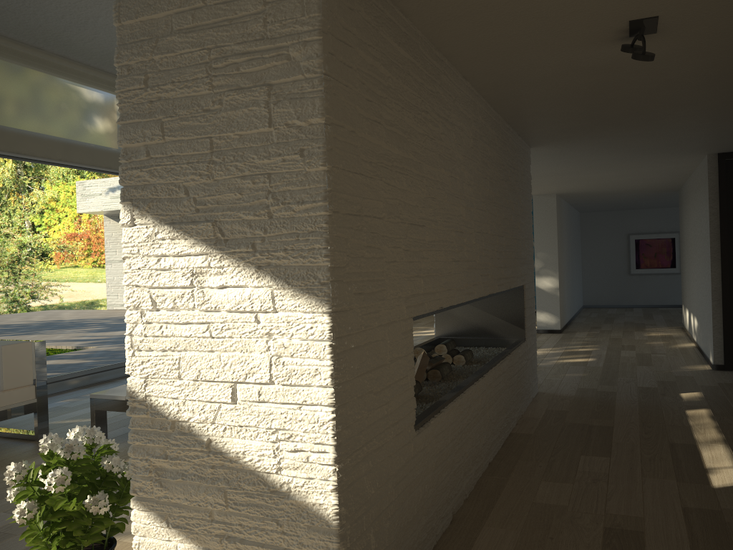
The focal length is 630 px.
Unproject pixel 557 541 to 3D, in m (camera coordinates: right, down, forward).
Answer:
(0.73, 1.04, 2.40)

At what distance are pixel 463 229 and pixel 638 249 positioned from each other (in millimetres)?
10846

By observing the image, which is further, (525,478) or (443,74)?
(525,478)

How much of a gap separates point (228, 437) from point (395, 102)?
119 centimetres

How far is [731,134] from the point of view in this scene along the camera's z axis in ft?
15.7

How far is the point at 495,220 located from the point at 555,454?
134cm

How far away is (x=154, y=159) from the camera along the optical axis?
1.85 m

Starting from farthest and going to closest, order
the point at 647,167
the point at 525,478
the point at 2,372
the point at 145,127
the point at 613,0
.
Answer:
the point at 647,167, the point at 2,372, the point at 525,478, the point at 613,0, the point at 145,127

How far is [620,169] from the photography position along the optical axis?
655 centimetres

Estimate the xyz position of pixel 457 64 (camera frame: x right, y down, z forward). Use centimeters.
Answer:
(40, -91, 284)

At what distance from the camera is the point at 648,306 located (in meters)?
12.5

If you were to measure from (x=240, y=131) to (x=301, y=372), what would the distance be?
67 centimetres

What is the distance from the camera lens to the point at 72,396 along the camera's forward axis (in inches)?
218

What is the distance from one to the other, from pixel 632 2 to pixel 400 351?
1451 mm

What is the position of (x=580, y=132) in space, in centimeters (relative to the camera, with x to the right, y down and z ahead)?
(152, -95, 450)

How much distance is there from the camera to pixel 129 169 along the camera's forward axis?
1.89 meters

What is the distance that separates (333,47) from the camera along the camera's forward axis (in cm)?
170

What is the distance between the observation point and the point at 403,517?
209 cm

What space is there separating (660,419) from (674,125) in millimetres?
1992

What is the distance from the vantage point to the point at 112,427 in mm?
4386

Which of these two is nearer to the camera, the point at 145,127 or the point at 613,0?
the point at 145,127

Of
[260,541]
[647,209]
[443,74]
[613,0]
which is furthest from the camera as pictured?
[647,209]

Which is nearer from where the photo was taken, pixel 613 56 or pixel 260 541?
pixel 260 541
